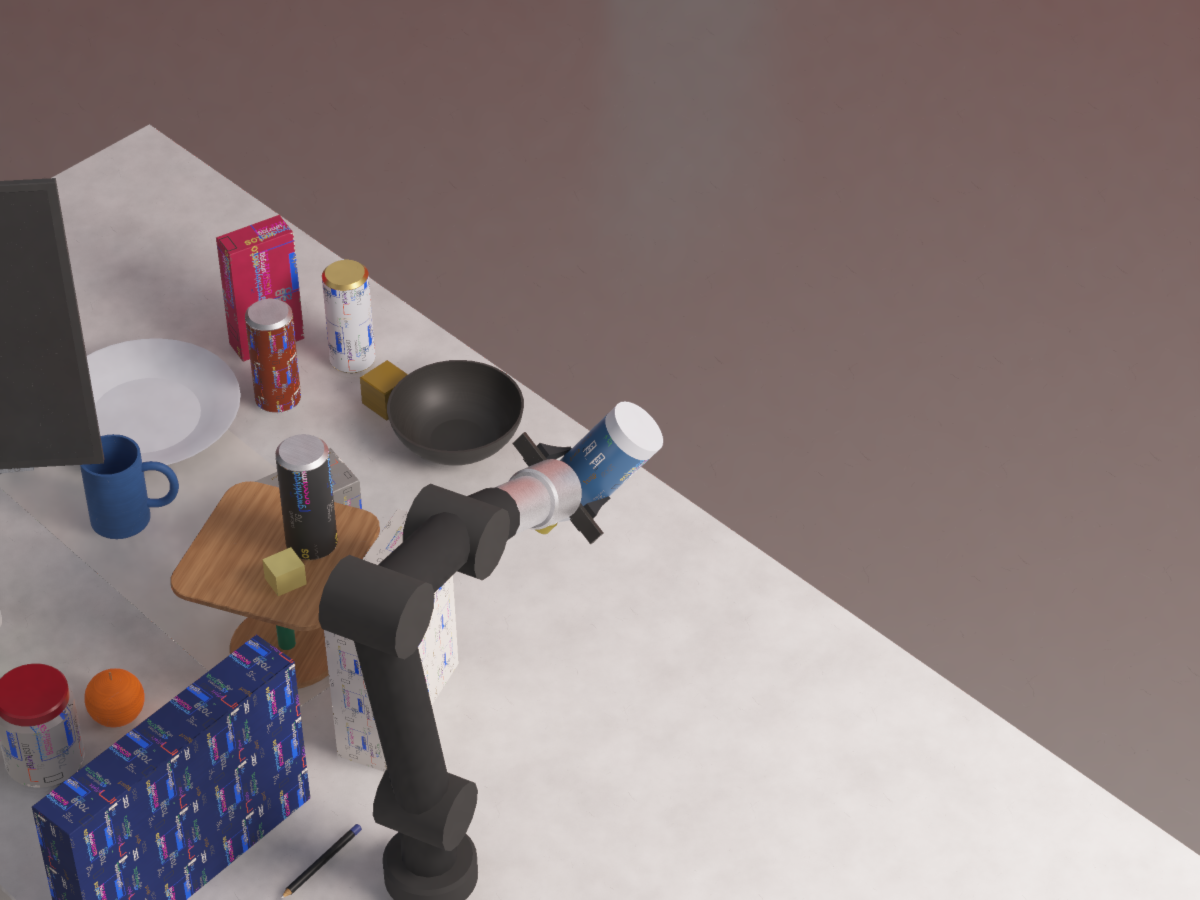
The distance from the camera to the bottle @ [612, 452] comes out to 2.91 m.
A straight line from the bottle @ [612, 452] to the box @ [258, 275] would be 0.66 m long.
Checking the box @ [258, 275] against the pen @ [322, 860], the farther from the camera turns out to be the box.
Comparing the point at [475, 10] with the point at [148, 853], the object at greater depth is the point at [475, 10].
